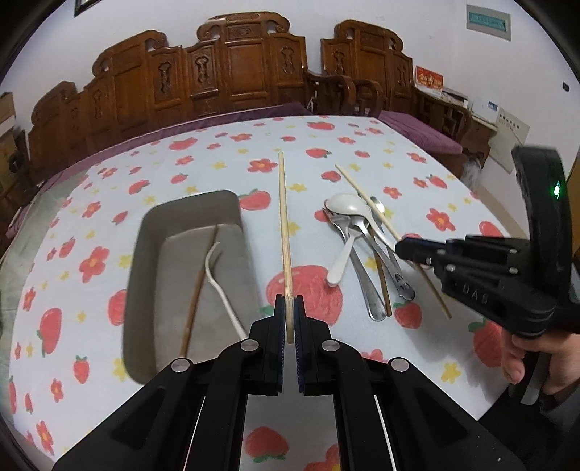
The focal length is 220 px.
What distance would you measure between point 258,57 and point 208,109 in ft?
1.370

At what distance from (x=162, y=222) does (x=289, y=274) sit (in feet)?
0.662

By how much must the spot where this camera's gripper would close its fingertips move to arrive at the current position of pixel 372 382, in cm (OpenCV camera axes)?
(2.9, 1.2, -6.8)

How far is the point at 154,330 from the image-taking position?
189mm

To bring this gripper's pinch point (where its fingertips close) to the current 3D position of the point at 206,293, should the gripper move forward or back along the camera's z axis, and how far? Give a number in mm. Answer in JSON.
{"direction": "forward", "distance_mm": 91}

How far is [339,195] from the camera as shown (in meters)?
0.302

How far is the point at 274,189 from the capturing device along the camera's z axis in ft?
1.135

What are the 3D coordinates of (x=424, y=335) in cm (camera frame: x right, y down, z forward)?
(14.2, 9.4, 19.0)

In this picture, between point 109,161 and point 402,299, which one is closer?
point 402,299

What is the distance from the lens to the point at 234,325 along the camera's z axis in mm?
194

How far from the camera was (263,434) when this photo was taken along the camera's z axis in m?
0.134

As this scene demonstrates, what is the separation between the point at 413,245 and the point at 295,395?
6.44 inches

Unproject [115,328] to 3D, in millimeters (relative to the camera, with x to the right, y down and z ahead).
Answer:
(-201, 95, 185)

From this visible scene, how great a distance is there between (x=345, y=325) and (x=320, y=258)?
85 millimetres

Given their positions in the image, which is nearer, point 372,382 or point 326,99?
point 372,382

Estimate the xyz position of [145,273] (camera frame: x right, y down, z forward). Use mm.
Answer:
(-158, 30, 206)

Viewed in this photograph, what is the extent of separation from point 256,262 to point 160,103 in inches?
49.68

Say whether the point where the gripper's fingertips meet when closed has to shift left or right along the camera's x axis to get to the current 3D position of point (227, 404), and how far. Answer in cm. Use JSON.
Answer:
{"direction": "left", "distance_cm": 1.7}

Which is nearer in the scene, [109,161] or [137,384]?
[137,384]

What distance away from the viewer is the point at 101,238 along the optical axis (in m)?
0.276

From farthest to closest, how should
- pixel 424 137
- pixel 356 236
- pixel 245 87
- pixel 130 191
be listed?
pixel 245 87, pixel 424 137, pixel 130 191, pixel 356 236

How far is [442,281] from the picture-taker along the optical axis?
0.397 feet

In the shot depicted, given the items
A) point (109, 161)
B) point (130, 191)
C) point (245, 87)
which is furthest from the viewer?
point (245, 87)

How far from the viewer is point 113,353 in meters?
0.166

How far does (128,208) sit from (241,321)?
31.0cm

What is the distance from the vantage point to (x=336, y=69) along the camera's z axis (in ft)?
3.345

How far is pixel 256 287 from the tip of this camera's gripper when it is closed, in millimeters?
107
